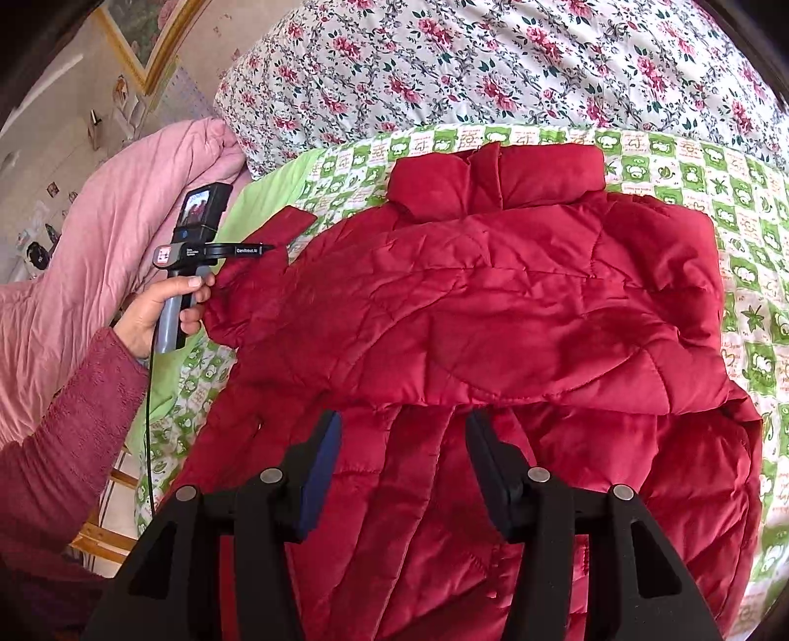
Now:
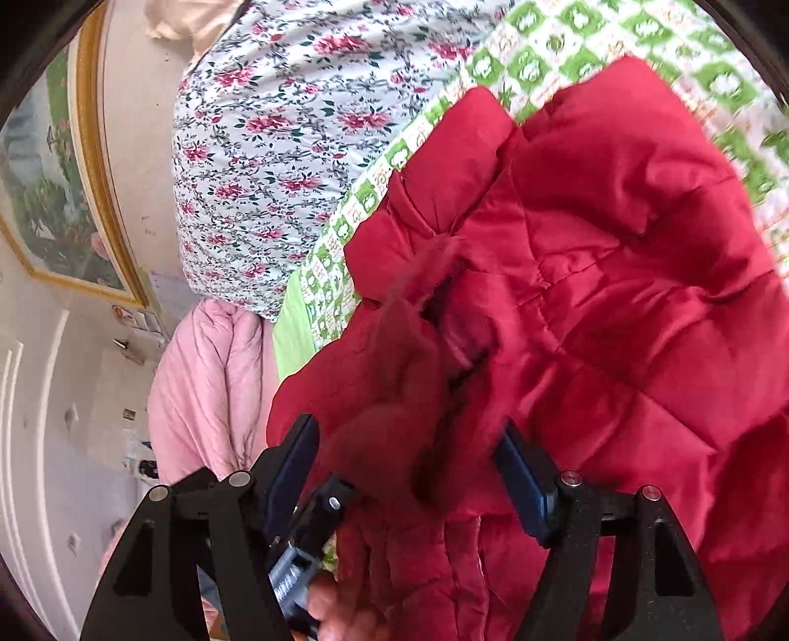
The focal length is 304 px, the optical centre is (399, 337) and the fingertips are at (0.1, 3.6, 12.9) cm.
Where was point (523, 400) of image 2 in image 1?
[552, 329]
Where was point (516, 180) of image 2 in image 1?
[611, 213]
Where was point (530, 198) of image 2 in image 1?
[611, 227]
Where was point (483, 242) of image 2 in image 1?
[563, 227]
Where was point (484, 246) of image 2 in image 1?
[563, 230]
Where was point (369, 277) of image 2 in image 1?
[417, 192]
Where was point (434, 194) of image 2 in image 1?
[523, 179]
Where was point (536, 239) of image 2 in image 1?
[598, 248]
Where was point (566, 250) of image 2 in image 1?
[612, 266]
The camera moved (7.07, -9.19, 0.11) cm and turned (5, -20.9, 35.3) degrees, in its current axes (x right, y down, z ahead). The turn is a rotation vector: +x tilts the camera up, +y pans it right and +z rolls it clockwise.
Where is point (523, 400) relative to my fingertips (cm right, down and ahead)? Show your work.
In image 1: (552, 329)
Lens distortion: too large to triangulate
Depth: about 12.2 cm
Right of the camera: about 5.4 cm
Down from the camera: about 2.7 cm
From the fingertips = (right, down, depth) - fingertips = (5.4, 2.7, 12.2) - (0.1, 3.6, 12.9) = (5.3, -0.9, -0.7) cm
Would closing now pinch that exact spot? no
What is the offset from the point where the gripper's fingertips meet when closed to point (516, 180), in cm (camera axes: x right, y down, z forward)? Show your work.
In image 1: (611, 213)
Lens distortion: too large to triangulate
Depth: about 12.7 cm
Right of the camera: about 5.7 cm
Down from the camera: about -7.8 cm
From the fingertips = (right, down, depth) - fingertips = (5.7, -7.8, 12.7) - (0.1, 3.6, 12.9) = (5.6, -11.4, -0.2) cm
Would closing now pinch that exact spot? no
